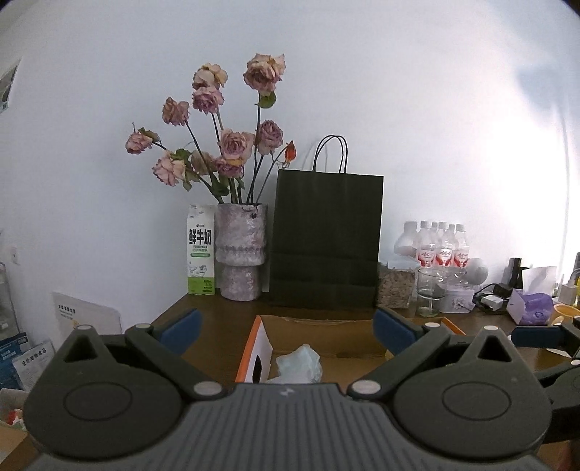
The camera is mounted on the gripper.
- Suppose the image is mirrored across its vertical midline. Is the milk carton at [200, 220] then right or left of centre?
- right
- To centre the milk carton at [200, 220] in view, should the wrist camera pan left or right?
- left
